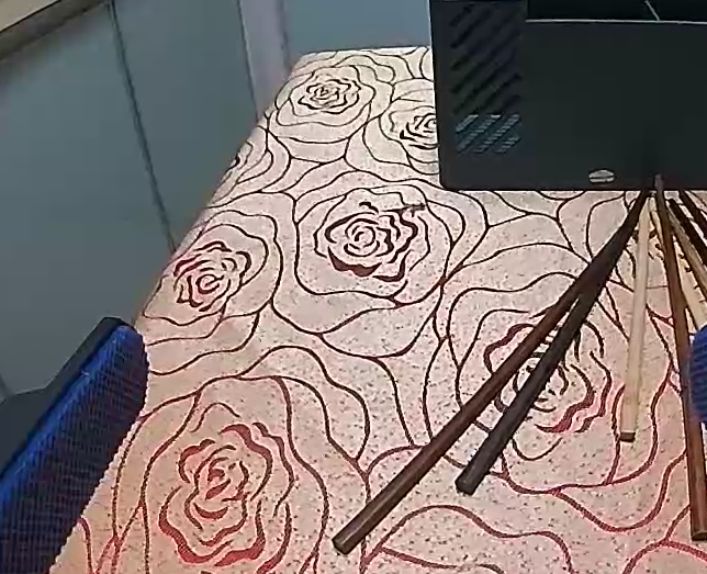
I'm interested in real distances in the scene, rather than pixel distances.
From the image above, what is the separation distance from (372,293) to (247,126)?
3.559 feet

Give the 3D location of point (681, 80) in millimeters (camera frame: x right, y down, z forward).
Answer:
(193, -115, 350)

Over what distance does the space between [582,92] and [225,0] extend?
3.287 feet

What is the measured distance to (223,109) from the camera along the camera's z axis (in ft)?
4.077

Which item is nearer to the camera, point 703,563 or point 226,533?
point 703,563

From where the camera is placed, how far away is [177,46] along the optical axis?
1.041m

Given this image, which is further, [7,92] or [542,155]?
[7,92]

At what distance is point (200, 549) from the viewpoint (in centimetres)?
24.3

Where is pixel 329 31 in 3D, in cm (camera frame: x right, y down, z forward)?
(-5.1, -49.8, 126.2)

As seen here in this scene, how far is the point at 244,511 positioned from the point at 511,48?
0.282 m

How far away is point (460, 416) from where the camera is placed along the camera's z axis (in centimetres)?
28.2

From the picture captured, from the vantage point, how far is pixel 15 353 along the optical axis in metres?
0.736

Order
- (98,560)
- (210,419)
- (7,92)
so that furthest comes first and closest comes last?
1. (7,92)
2. (210,419)
3. (98,560)

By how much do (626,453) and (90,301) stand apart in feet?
2.584

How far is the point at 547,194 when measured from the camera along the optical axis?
0.413 meters

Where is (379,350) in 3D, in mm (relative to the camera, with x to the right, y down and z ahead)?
(12, 31, 323)

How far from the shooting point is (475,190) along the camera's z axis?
0.428m

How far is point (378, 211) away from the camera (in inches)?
16.56

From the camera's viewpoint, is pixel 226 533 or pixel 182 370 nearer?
pixel 226 533

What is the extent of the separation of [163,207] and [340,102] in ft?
1.927

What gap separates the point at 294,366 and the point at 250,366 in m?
0.021

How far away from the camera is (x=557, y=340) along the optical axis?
0.303m

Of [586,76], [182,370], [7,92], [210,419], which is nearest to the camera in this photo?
[210,419]
